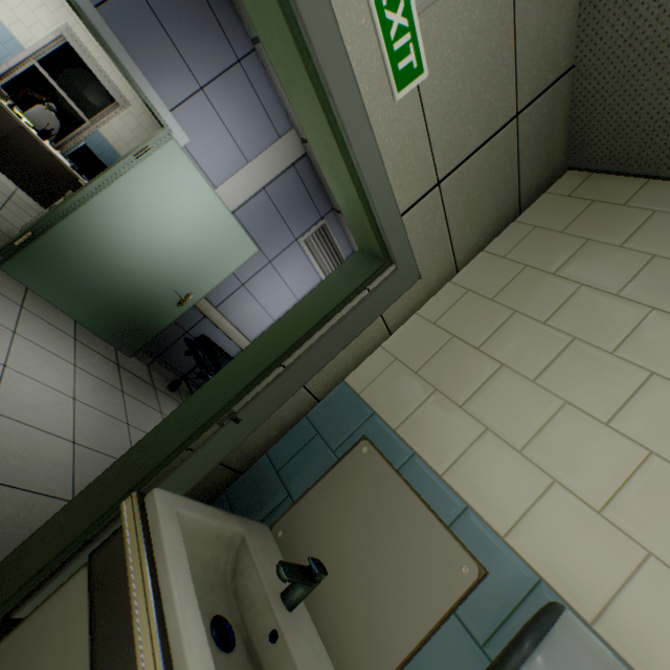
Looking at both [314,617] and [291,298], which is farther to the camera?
[291,298]

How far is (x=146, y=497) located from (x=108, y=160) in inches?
336

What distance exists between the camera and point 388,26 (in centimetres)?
99

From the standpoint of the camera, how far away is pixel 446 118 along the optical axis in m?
1.26

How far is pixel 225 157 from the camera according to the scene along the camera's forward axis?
3.77 meters

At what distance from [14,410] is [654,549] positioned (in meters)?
3.07

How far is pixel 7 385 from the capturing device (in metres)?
2.18

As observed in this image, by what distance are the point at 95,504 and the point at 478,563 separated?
4.60ft

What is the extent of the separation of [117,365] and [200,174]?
7.42 ft

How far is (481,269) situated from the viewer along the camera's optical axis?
1696 millimetres

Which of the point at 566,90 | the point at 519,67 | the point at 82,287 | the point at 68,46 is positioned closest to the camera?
the point at 519,67

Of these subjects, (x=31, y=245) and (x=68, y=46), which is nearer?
(x=31, y=245)

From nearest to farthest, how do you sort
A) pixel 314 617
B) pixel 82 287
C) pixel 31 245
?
pixel 314 617 → pixel 31 245 → pixel 82 287

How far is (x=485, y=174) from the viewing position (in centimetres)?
152

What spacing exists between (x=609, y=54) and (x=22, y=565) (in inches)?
122

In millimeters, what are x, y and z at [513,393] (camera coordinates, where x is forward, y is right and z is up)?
(1271, 677, -221)

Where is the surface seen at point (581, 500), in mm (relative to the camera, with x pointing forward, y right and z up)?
(1004, 739, -497)

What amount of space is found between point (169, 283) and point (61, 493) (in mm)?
2500

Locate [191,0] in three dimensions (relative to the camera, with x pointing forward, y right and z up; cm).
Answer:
(303, -130, 303)

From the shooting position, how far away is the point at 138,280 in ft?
12.2

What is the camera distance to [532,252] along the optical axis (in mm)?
1625

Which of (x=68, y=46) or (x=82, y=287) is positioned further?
(x=68, y=46)

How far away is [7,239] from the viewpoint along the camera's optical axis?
12.3ft
